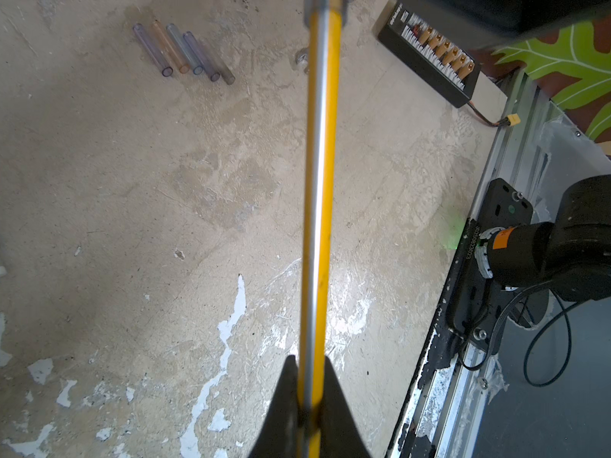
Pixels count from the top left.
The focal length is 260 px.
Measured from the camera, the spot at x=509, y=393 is 29.3 centimetres away.
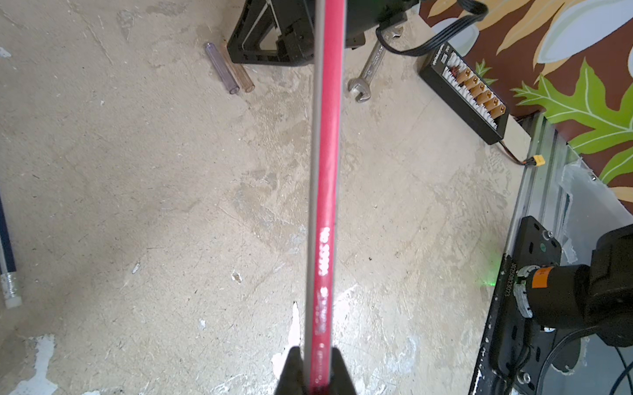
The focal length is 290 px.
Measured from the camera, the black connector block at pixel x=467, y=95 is 39.8 centimetres away.
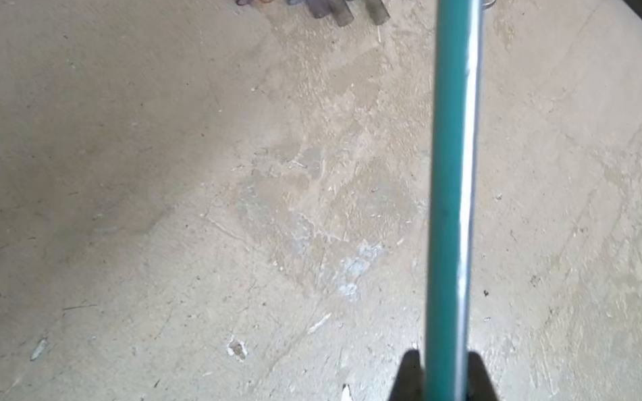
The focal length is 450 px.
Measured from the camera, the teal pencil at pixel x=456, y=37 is 6.1 centimetres away.
